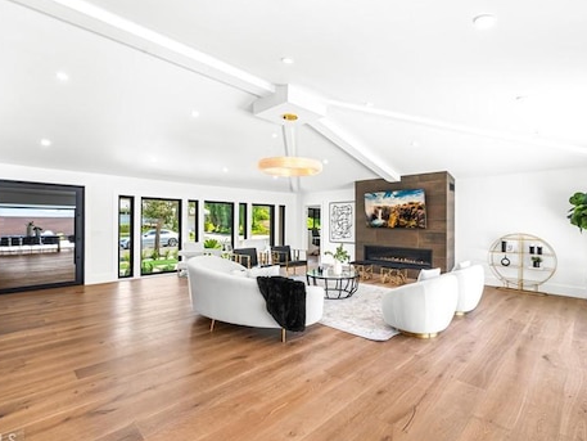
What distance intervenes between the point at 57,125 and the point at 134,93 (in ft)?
5.40

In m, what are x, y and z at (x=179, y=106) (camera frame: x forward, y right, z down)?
(4.84, -1.66, -1.68)

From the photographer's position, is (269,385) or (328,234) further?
(328,234)

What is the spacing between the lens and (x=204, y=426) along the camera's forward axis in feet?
7.19

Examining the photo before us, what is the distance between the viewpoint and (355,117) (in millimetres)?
5127

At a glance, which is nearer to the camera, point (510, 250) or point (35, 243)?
point (510, 250)

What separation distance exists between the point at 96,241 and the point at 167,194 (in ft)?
6.31

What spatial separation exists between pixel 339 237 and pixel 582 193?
235 inches

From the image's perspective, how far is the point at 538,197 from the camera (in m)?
6.23

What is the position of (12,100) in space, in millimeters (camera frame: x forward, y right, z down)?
(4402, -3617, -1543)

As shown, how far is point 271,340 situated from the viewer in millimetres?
3774

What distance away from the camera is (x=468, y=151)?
18.9 ft

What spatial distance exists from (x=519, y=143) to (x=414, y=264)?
3.36 m

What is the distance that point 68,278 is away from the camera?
7.30 metres

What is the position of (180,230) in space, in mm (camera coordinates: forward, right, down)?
(8769, -2972, 278)

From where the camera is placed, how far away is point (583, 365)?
116 inches

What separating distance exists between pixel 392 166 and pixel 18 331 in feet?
23.1

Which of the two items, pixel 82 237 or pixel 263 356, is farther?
pixel 82 237

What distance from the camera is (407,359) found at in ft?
10.4

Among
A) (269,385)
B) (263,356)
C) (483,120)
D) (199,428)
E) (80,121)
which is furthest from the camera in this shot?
(80,121)

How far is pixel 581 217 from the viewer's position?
5.12 m

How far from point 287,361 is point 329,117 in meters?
3.85

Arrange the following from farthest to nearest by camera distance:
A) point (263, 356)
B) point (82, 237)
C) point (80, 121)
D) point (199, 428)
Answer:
1. point (82, 237)
2. point (80, 121)
3. point (263, 356)
4. point (199, 428)
